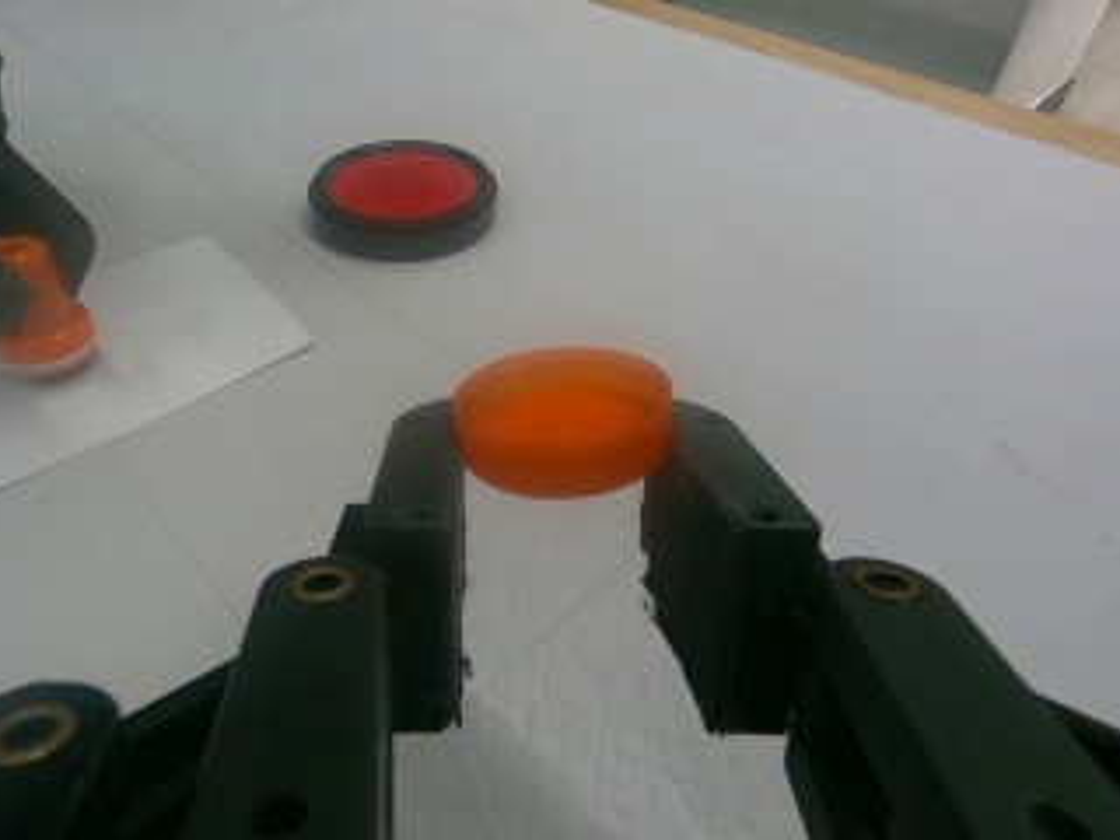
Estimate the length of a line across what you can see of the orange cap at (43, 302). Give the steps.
Actual span ≈ 3.7 cm
Edge pixels: (41, 238), (46, 374)
Apparent span = √((46 - 41)² + (374 - 238)²) = 136 px
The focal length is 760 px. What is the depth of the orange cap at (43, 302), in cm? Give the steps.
Depth = focal length · actual span / apparent span = 760 · 3.7 / 136 = 20.7 cm
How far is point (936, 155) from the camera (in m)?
0.329
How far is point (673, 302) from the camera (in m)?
0.248
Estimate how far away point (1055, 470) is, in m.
0.197
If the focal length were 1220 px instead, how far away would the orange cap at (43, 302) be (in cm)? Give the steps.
Depth = focal length · actual span / apparent span = 1220 · 3.7 / 136 = 33.2 cm
